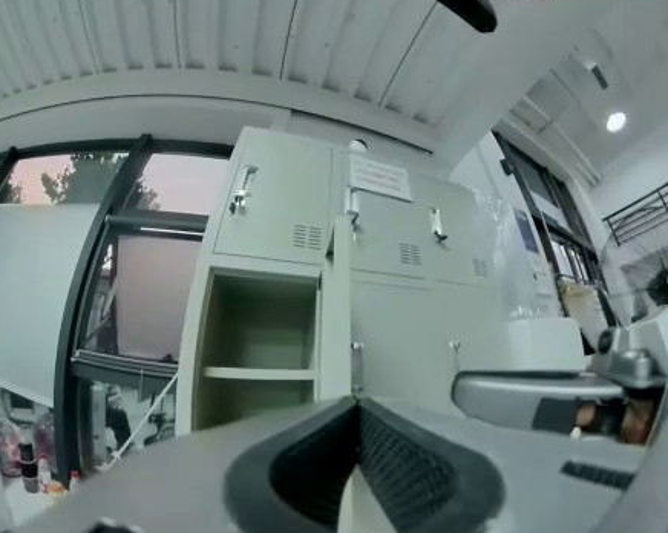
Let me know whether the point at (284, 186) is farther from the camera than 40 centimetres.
yes

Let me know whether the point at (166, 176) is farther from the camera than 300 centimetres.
no

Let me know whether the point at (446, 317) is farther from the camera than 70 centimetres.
no

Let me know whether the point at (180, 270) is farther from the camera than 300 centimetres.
no

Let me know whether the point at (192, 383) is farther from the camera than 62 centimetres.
no

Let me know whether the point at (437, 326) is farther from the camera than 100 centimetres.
no

